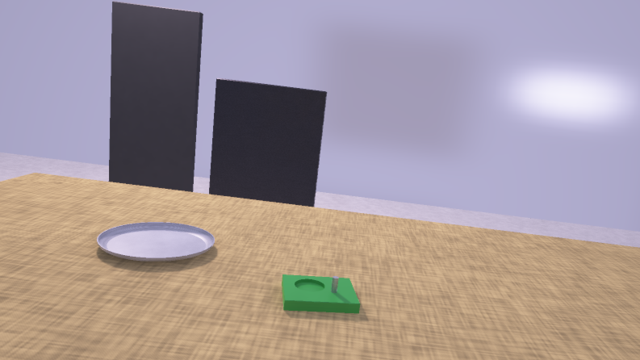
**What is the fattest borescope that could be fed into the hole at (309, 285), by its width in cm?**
3.2

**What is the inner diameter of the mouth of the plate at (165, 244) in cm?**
13.3

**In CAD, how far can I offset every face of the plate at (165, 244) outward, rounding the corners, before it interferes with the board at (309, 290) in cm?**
10.9

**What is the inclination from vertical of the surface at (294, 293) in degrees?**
88

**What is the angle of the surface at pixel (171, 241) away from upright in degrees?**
90

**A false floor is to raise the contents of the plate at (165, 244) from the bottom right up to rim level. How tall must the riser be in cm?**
0.8

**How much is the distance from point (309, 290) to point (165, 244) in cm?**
21.1

